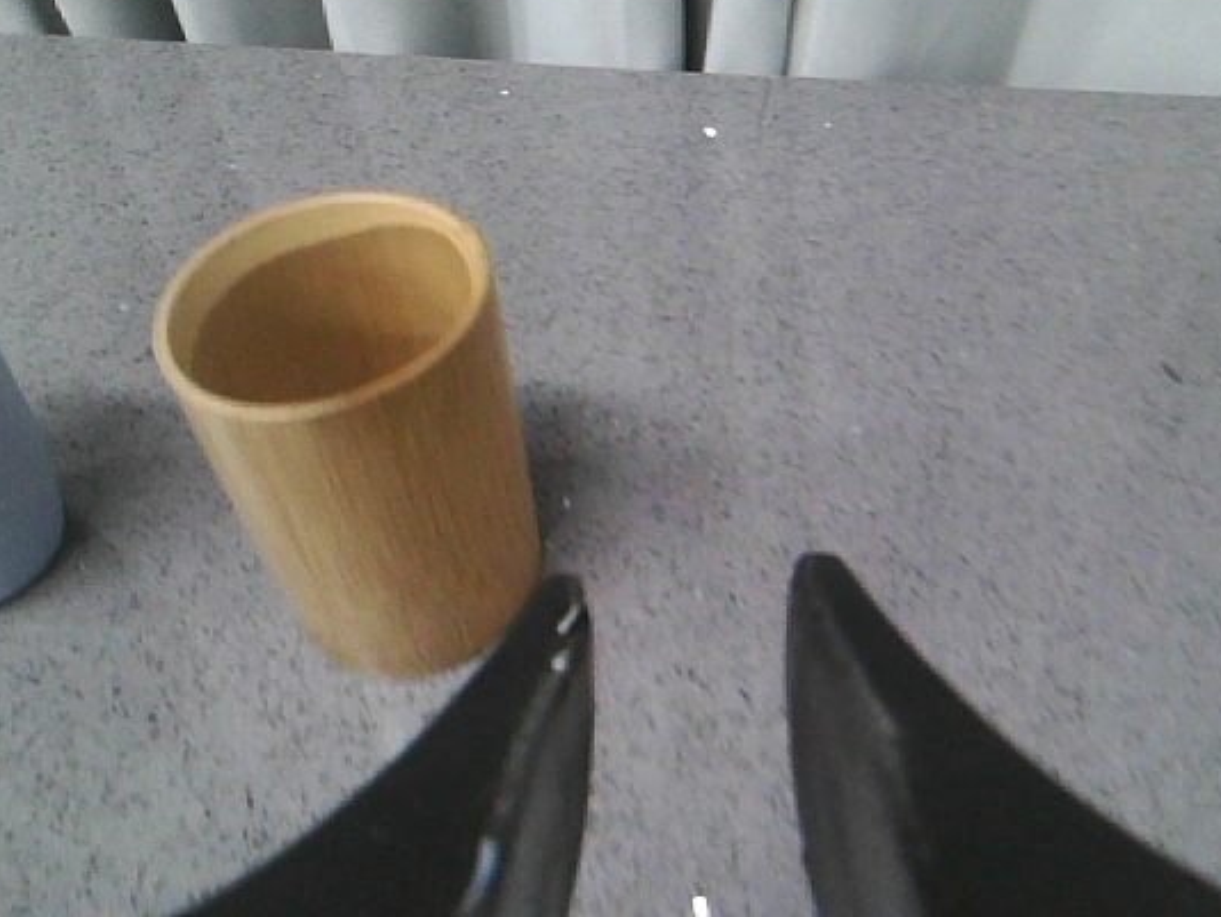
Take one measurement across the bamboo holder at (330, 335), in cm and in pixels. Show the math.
Physical size ≈ 7.4 cm
Edge pixels: (234, 502), (505, 360)
Size in pixels = √((505 - 234)² + (502 - 360)²) = 306 px
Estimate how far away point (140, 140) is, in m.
0.540
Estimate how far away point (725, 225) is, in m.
0.493
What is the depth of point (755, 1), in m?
0.546
